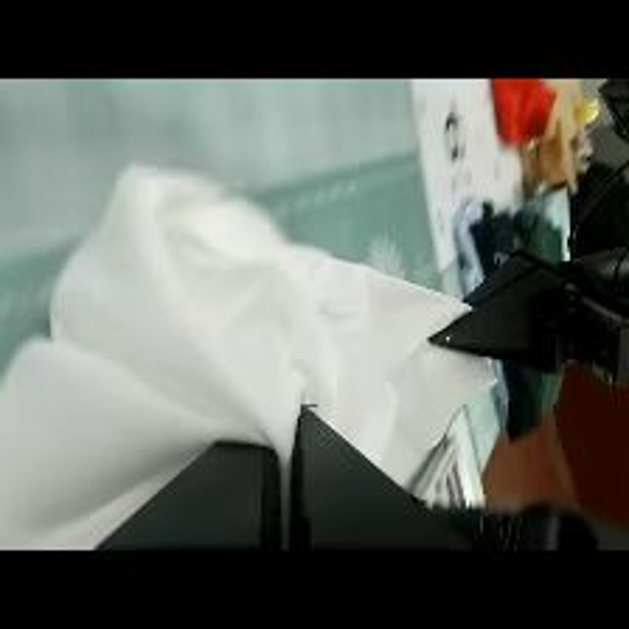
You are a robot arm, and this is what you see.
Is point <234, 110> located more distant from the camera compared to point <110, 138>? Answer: Yep.
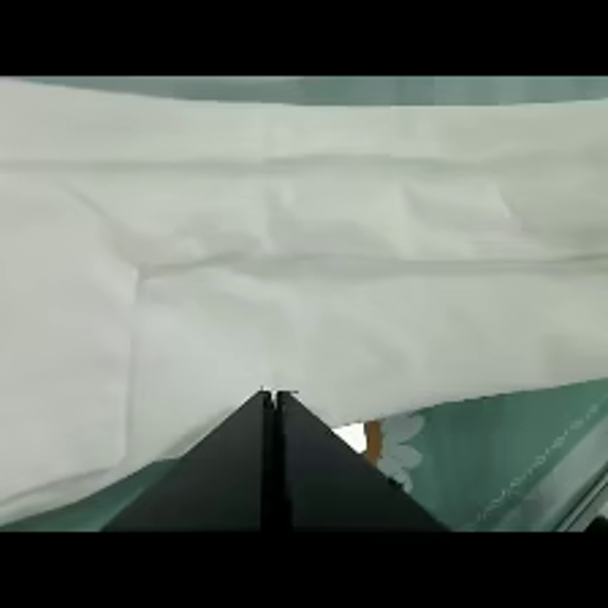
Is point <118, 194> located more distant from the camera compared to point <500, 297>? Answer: Nope.
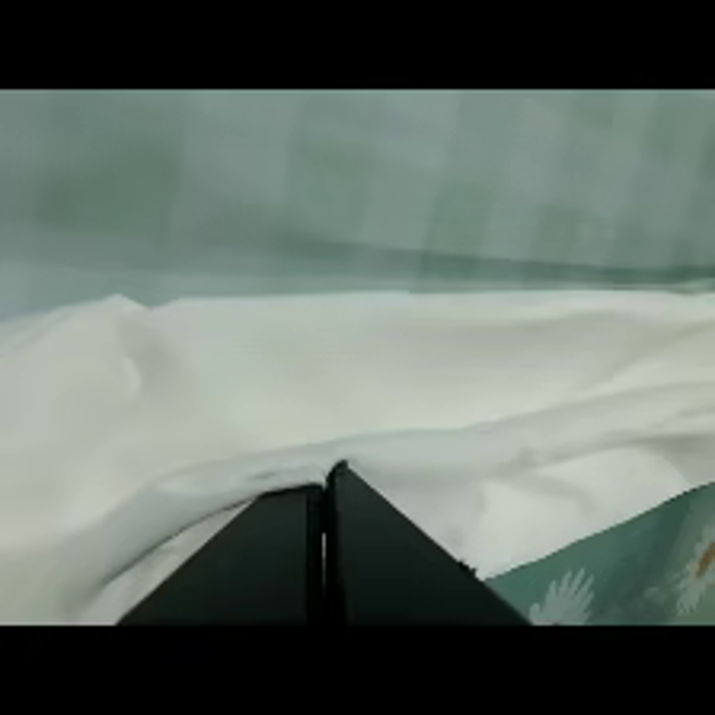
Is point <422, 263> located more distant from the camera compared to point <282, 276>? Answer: Yep.
